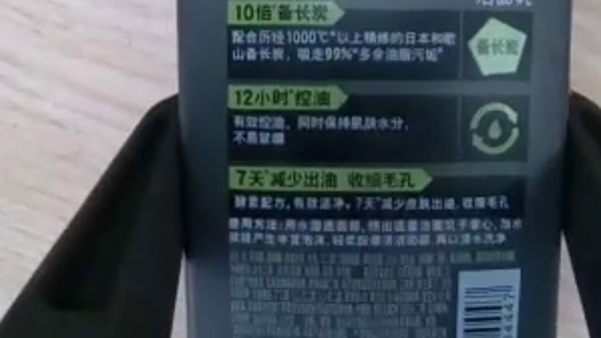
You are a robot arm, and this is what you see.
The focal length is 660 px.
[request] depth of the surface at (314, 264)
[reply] 10.9 cm
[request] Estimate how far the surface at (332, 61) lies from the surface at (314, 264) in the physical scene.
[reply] 3.4 cm
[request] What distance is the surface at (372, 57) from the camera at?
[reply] 10.4 cm
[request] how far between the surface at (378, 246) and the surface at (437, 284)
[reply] 1.2 cm
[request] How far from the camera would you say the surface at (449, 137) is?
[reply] 10.6 cm
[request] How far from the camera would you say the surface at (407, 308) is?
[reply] 11.0 cm
